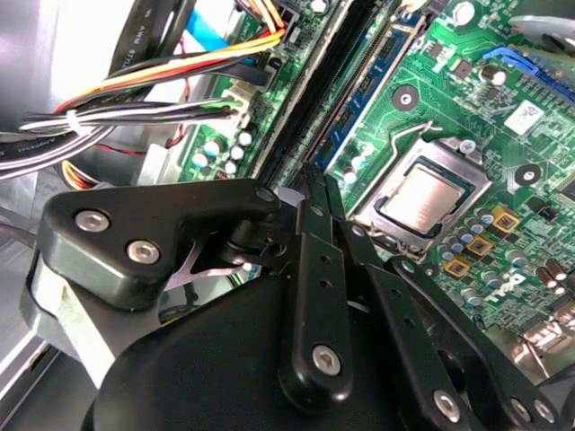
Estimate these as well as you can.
What's the camera's distance to the spot at (248, 26)? -> 15.4 cm.
What's the camera's distance to the spot at (519, 53)? -> 13.5 cm.
What's the camera's distance to the spot at (213, 140)? -> 17.8 cm.
